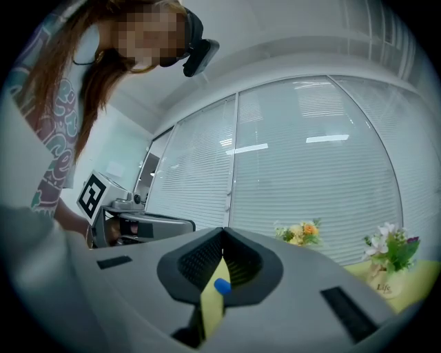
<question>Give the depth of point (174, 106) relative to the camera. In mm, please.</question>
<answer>About 2155 millimetres from the camera.</answer>
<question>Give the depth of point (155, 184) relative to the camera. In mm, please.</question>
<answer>About 1150 millimetres from the camera.</answer>
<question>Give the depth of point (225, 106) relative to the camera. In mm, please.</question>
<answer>About 1093 millimetres from the camera.</answer>
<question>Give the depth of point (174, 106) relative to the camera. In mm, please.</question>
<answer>About 2124 millimetres from the camera.</answer>
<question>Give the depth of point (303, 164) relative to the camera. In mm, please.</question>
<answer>About 485 millimetres from the camera.</answer>
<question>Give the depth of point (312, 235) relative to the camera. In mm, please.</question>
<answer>About 285 millimetres from the camera.</answer>
